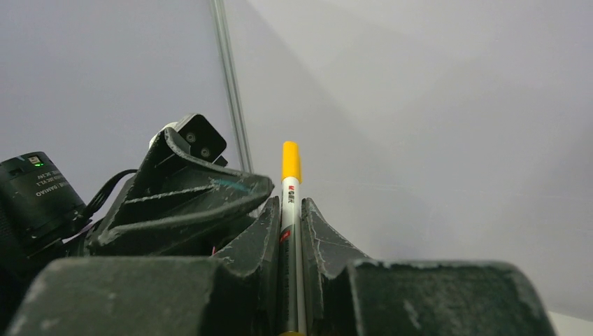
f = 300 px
**Estimate depth: the spot at pixel (356, 95).
Options: 1113mm | 741mm**
741mm

**Estimate depth: the spot at pixel (466, 150).
Options: 631mm | 997mm**
631mm

**Estimate depth: the spot at pixel (506, 24).
Options: 537mm | 179mm | 310mm | 103mm**
537mm

**Estimate depth: the spot at pixel (252, 87).
Options: 478mm | 934mm**
934mm

